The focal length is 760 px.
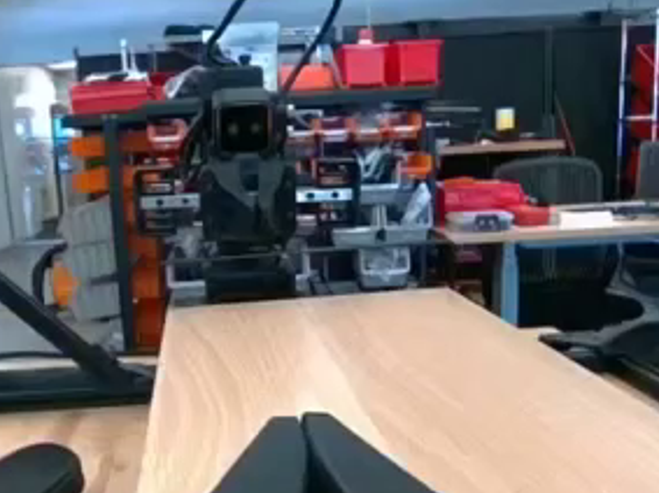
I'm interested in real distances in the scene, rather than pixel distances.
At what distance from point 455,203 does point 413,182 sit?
198mm

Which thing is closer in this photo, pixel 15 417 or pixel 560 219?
pixel 15 417

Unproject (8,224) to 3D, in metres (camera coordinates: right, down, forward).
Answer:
(-1.968, -0.143, 4.422)

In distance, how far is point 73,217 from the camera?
93.88 inches

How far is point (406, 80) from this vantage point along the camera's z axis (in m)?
2.10

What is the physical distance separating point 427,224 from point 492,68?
209.1cm

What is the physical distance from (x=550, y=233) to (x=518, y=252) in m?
0.20

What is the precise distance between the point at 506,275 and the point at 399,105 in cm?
54.7

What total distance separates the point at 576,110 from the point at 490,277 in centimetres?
207.8

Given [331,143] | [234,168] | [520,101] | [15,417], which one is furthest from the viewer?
[520,101]

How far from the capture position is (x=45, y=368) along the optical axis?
0.73m

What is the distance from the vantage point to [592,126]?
157.72 inches

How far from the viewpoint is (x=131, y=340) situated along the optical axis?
2311 millimetres

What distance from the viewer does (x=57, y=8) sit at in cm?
444.1

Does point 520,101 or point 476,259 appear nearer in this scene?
point 476,259

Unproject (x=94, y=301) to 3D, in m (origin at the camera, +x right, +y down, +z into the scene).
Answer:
(-0.768, 0.176, 2.375)

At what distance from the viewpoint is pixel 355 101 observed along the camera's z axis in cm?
209.0

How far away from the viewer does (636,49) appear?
13.059 ft

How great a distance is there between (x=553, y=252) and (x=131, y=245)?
128.9cm

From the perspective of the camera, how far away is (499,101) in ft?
12.90

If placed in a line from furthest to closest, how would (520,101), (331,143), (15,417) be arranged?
1. (520,101)
2. (331,143)
3. (15,417)

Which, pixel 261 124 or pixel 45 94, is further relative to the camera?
pixel 45 94

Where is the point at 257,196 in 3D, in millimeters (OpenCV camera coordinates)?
(-56, -37, 575)
